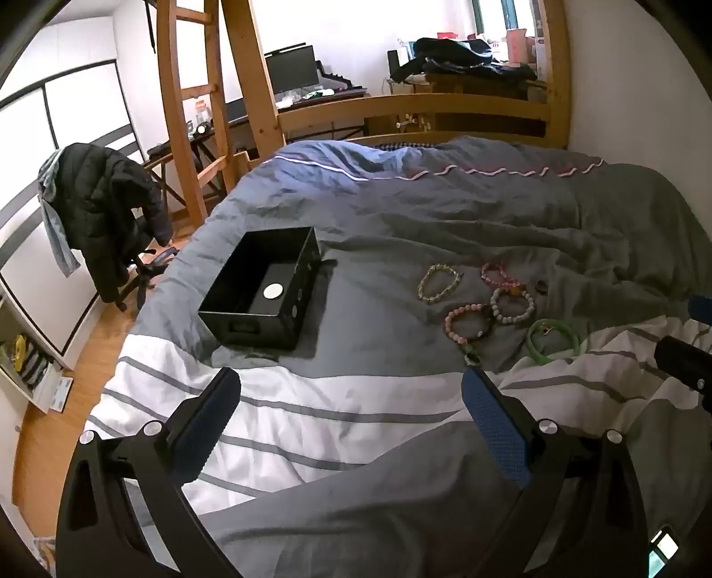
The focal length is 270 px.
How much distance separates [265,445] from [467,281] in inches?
12.83

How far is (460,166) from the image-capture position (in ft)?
1.863

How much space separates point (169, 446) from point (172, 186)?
8.570ft

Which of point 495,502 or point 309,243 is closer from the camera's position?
point 495,502

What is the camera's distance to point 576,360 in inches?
8.41

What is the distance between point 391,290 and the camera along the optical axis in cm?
37.2

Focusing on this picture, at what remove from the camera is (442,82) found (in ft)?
2.350

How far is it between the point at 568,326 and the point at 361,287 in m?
0.295

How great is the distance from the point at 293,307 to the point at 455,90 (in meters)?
0.963

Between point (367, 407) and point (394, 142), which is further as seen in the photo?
point (394, 142)

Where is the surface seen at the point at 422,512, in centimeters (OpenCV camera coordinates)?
(4.6, 14.6, 13.8)

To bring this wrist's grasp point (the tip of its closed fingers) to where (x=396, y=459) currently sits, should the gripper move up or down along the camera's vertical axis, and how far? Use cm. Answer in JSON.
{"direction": "down", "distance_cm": 9.8}

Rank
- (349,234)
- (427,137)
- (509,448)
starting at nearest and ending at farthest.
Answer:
(509,448) < (349,234) < (427,137)

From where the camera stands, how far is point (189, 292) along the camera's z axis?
370mm

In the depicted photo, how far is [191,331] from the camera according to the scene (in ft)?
1.075

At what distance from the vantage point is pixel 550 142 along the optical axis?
74.9 cm

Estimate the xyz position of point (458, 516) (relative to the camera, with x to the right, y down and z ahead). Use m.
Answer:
(0.071, 0.151, 0.132)

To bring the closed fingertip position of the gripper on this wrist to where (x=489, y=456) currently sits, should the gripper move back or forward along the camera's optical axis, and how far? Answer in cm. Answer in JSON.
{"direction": "forward", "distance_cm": 3.1}

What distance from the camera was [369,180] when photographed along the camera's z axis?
23.72 inches

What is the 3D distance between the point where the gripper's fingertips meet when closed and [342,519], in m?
0.114

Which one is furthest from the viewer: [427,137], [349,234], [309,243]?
[427,137]

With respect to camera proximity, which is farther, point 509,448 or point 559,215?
point 559,215

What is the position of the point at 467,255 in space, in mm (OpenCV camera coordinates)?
(176, -62, 397)

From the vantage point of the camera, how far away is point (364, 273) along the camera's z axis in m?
0.400

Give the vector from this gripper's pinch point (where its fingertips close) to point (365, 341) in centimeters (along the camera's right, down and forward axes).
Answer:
(1.3, 1.9, 19.0)

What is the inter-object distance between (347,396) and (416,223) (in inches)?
11.53

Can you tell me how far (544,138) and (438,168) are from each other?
0.643 metres
